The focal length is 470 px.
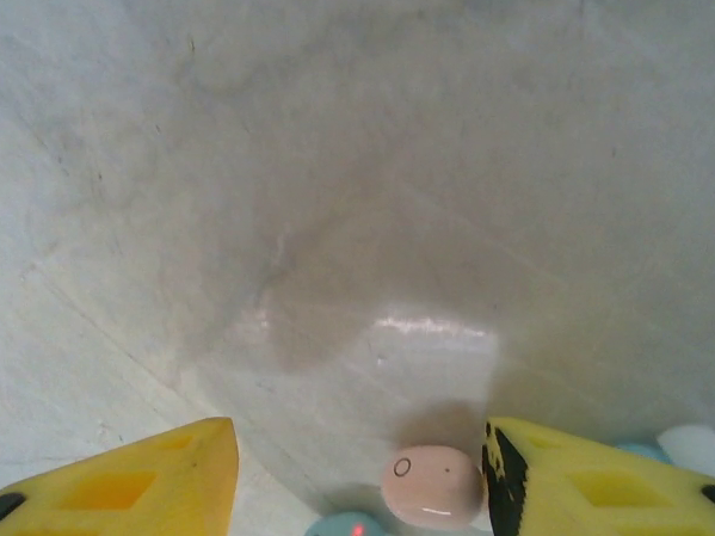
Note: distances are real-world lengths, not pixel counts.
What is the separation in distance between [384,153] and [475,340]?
0.039m

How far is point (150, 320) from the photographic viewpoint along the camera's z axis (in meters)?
0.105

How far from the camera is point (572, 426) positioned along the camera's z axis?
3.64 inches

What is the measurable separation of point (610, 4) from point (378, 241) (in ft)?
0.157

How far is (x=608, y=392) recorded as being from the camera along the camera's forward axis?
8.7cm

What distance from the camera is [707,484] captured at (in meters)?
0.065

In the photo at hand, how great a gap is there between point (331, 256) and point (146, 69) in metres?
0.045

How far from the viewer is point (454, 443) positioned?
0.101 metres

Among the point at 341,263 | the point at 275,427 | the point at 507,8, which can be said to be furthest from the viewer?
the point at 275,427

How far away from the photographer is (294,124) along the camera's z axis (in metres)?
0.078

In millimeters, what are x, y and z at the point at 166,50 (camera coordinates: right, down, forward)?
(-32, -36, 77)

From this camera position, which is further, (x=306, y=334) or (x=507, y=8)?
(x=306, y=334)

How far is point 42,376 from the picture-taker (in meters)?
0.124

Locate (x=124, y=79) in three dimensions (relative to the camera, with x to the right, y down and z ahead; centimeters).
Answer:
(-4.1, -3.3, 8.1)

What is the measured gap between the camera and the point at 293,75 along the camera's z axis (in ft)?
0.244

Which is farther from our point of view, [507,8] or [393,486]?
[393,486]

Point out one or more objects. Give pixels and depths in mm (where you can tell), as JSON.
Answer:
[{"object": "teal earbud", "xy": [345, 535]}, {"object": "pink earbud", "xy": [432, 486], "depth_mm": 94}]
